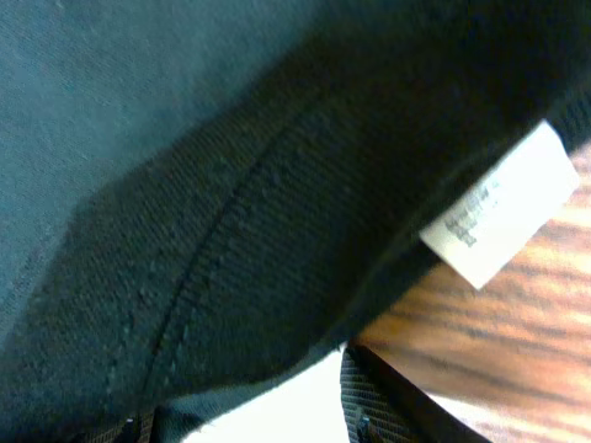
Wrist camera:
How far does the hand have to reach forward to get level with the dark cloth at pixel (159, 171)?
0.7 inches
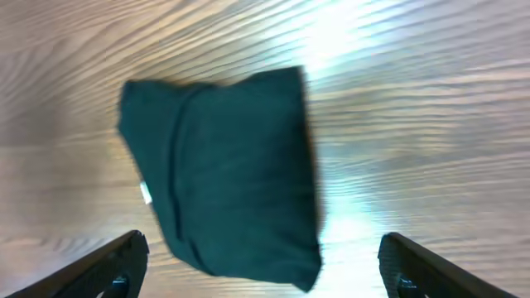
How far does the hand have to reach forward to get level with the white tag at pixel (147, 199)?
8.9 inches
